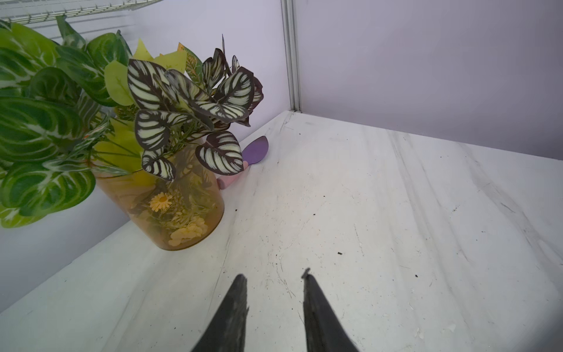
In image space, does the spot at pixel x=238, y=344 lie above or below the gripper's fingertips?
The spot at pixel x=238, y=344 appears below the gripper's fingertips in the frame.
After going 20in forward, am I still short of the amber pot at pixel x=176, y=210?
no
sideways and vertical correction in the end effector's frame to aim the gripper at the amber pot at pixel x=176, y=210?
The gripper should go 6.0in to the left and 3.7in down.
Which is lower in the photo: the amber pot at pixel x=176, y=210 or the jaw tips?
The jaw tips are lower in the photo.
